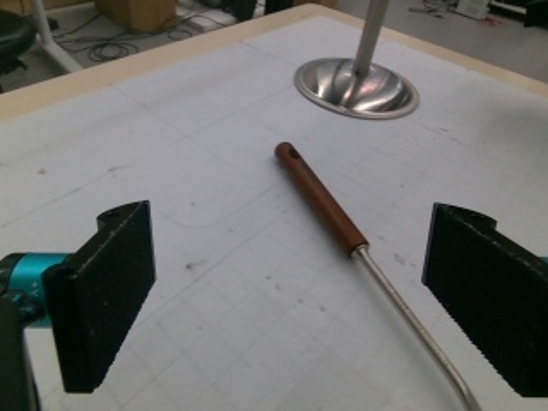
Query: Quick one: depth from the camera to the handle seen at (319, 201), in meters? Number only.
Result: 0.276
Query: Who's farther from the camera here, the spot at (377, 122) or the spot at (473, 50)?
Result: spot at (473, 50)
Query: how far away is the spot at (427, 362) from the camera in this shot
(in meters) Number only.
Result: 0.214
